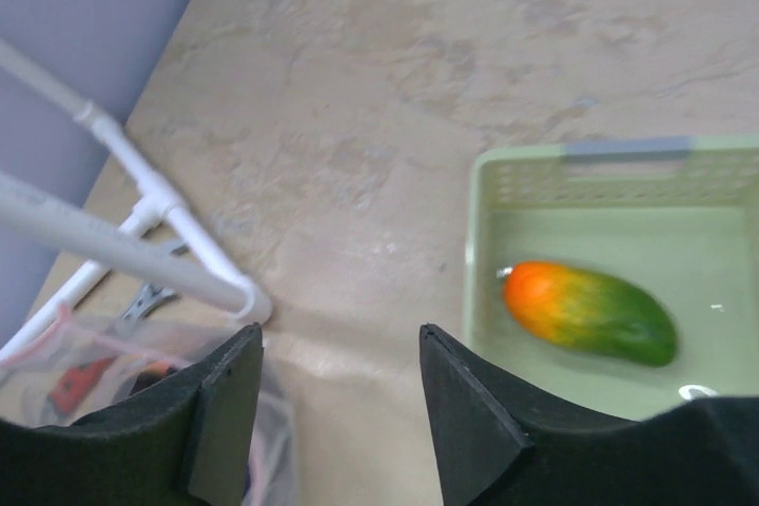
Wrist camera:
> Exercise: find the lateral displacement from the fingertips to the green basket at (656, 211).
I need to move sideways to line up with the green basket at (656, 211), and the move is 25.7 cm right.
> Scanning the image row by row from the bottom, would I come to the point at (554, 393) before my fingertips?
Yes.
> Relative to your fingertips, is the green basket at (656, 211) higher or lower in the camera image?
In the camera image, the green basket at (656, 211) appears higher than the fingertips.
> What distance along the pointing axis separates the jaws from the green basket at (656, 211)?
The forward distance from the fingertips along the gripper's axis to the green basket at (656, 211) is 20.1 cm.
